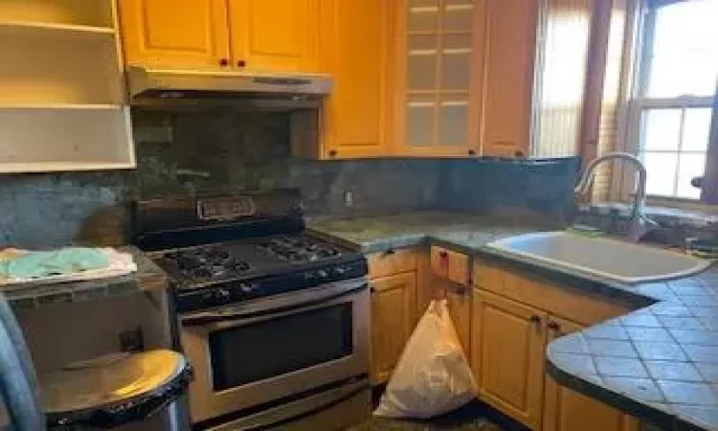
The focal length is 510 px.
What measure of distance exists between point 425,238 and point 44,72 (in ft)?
5.79

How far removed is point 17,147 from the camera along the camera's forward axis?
2.03 m

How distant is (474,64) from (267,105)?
1.01m

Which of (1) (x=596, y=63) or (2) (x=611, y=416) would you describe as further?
(1) (x=596, y=63)

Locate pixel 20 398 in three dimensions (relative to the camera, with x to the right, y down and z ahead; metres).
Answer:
(-0.60, 0.33, 0.92)

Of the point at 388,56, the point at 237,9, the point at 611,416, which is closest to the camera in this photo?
the point at 611,416

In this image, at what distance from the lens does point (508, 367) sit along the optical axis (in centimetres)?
215

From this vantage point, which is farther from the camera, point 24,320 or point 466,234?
point 466,234

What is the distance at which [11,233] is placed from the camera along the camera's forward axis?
2049 mm

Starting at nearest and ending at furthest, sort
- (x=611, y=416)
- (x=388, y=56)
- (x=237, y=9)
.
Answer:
(x=611, y=416)
(x=237, y=9)
(x=388, y=56)

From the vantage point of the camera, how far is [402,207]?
10.1ft

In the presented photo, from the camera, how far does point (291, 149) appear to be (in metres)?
2.62

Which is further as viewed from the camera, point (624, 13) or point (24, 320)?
point (624, 13)

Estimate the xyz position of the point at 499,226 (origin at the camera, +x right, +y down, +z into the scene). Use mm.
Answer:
(714, 56, 2607)

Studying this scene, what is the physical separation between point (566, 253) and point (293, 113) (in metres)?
1.48

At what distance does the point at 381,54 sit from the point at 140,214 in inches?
53.7

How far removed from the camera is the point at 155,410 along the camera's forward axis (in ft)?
4.99

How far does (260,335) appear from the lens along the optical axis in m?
2.02

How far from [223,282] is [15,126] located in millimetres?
1046

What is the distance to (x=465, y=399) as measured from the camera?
2281 millimetres

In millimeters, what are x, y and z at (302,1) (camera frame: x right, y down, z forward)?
(-250, -954, 2283)

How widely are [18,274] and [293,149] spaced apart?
4.35ft

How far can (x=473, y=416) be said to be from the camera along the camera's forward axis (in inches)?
94.2
